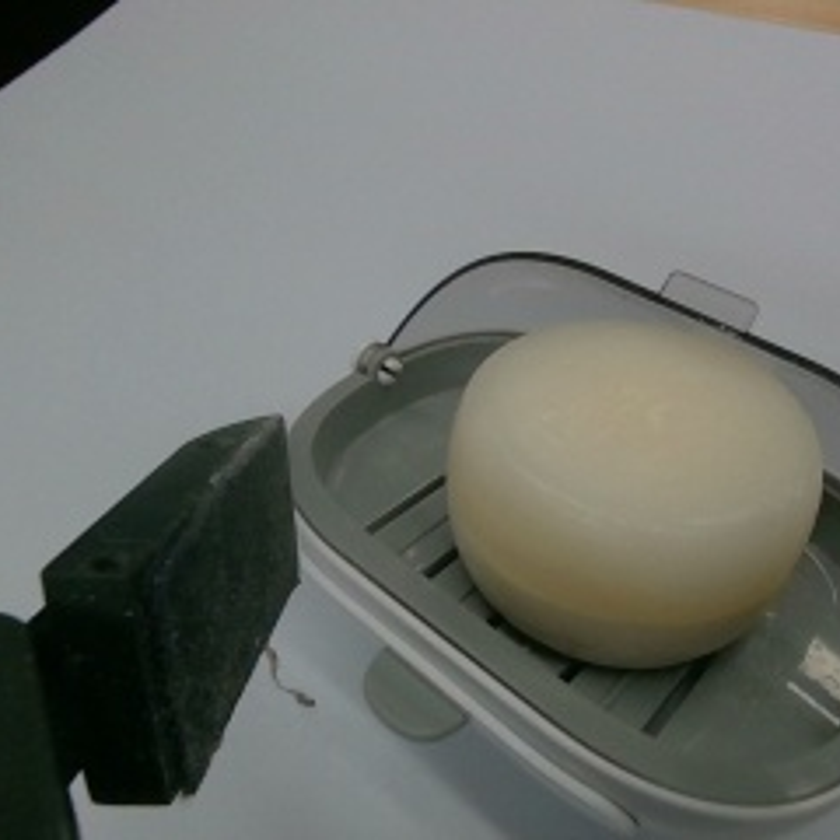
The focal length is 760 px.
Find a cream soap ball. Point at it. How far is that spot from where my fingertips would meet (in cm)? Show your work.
Where the fingertips would meet: pixel (587, 463), depth ≈ 11.2 cm
Cream soap ball: pixel (568, 495), depth ≈ 12.2 cm
Ahead = object depth − fingertip depth = 12.2 − 11.2 = 1.0 cm
Right of the fingertips ≈ -0.2 cm
Down from the fingertips ≈ 0.6 cm
Straight-line distance = √(ahead² + right² + down²) = √(1.0² + (-0.2)² + 0.6²) = 1.2 cm
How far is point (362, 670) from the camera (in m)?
0.19
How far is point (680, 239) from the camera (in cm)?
24.3
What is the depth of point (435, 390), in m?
0.18
